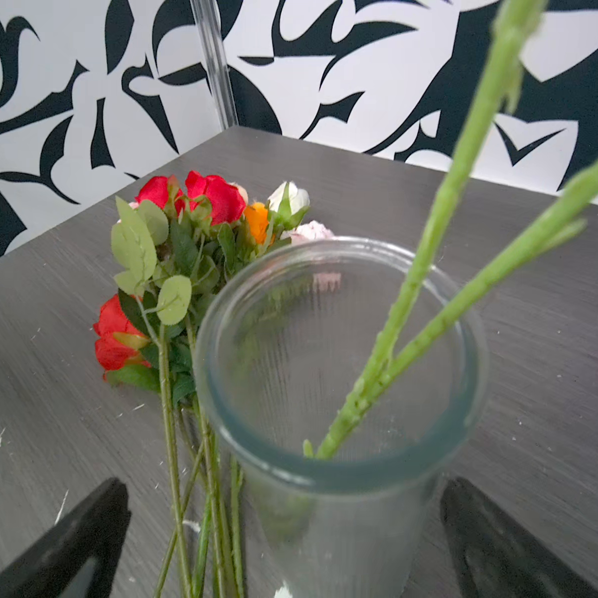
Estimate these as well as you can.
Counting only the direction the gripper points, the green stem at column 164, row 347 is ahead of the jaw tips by 15.3 cm.
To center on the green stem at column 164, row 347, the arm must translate left.
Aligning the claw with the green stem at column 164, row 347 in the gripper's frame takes 9.1 cm left and 5.7 cm down.
